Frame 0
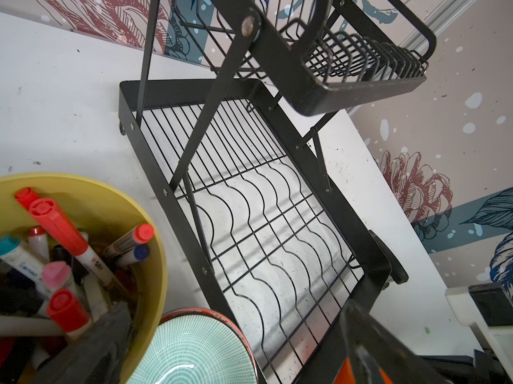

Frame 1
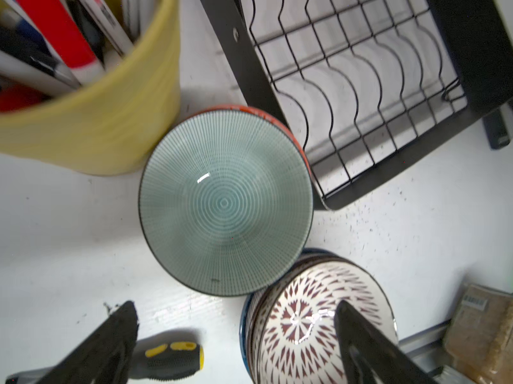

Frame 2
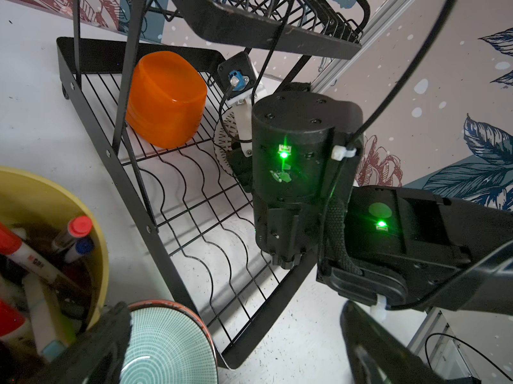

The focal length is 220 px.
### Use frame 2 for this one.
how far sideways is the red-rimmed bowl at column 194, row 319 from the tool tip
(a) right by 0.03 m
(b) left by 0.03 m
b

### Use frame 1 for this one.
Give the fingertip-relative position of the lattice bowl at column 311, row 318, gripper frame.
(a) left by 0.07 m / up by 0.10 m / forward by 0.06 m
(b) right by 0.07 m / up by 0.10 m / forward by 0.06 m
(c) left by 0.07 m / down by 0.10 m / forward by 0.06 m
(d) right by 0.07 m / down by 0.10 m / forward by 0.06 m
d

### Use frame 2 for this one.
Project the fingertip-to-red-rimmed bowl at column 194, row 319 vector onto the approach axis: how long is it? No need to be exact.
0.06 m

